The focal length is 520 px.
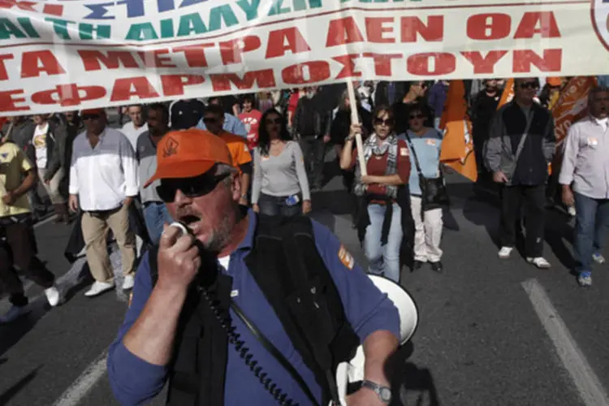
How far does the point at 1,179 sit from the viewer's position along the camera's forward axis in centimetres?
526

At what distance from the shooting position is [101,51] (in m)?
3.91

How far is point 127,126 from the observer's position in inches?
289

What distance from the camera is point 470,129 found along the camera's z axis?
6199 millimetres

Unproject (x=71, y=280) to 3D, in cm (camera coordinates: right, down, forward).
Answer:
(-279, 93, 627)

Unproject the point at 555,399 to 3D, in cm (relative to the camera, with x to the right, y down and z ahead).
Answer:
(170, 133, 355)

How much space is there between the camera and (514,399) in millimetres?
3557

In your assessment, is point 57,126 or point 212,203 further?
point 57,126

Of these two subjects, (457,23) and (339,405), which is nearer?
(339,405)

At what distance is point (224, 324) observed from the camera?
169 centimetres

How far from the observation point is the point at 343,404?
66.7 inches

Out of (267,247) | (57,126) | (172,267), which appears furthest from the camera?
(57,126)

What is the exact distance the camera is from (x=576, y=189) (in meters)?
5.28

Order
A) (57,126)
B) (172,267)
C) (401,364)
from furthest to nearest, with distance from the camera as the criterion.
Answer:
(57,126)
(401,364)
(172,267)

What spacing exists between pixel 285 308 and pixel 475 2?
307 centimetres

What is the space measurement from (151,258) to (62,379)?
9.94 feet

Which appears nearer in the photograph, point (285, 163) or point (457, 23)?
point (457, 23)

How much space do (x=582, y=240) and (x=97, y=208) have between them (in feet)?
16.4

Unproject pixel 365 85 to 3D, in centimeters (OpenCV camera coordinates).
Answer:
(167, -320, 1429)

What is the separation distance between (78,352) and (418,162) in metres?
3.78

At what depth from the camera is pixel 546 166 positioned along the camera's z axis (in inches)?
227

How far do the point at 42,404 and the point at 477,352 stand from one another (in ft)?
10.9

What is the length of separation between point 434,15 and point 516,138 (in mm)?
2453
